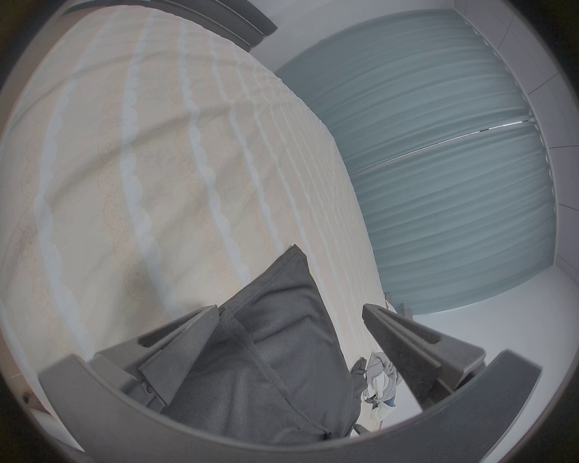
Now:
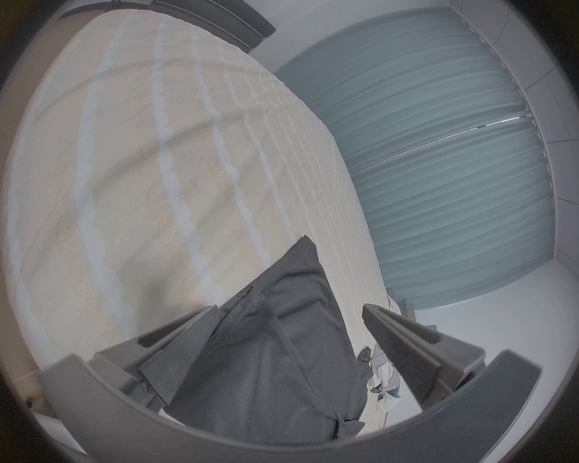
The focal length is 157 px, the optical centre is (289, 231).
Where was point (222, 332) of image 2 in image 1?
hidden
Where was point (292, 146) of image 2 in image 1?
[285, 145]
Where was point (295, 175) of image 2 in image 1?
[287, 176]
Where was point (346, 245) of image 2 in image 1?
[343, 252]
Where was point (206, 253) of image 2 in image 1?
[169, 271]
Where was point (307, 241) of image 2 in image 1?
[296, 252]
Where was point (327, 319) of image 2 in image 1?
[317, 336]
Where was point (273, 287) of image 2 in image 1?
[252, 307]
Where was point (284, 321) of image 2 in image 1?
[265, 344]
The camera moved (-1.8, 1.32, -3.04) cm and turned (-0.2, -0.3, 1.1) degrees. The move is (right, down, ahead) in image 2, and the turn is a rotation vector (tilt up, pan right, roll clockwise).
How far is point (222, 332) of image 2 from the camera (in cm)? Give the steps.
Match in image 1: hidden, so can't triangulate
Depth by eye ≈ 12.0 cm
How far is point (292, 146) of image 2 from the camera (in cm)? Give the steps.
Match in image 1: (285, 145)
Lens distortion: too large to triangulate
Depth by eye ≈ 37.2 cm
